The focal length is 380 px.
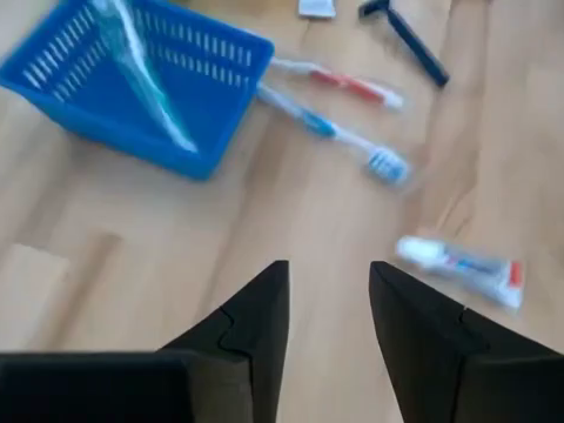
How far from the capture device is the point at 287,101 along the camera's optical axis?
0.32m

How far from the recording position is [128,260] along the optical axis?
26.5 centimetres

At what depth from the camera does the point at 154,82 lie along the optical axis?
0.919 feet

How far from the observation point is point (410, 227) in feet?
0.98

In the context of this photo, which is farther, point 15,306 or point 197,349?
point 15,306

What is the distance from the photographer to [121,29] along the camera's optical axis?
0.28m

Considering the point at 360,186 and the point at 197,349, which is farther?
the point at 360,186

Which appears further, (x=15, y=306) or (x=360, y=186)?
(x=360, y=186)

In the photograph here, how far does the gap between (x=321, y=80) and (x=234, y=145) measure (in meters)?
0.10

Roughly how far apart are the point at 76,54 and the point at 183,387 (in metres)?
0.33

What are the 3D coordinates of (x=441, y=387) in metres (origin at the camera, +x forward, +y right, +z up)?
(0.064, 0.027, -0.030)

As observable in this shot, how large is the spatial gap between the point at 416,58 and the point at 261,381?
14.92 inches

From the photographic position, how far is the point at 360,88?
34.3 cm

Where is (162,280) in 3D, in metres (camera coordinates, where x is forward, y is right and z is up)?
(0.263, -0.081, -0.047)

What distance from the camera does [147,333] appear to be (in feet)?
0.82

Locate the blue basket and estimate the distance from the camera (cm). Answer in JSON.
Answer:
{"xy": [94, 99], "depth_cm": 30.8}

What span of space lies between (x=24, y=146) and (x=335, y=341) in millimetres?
269

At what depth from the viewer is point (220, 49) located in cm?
29.8
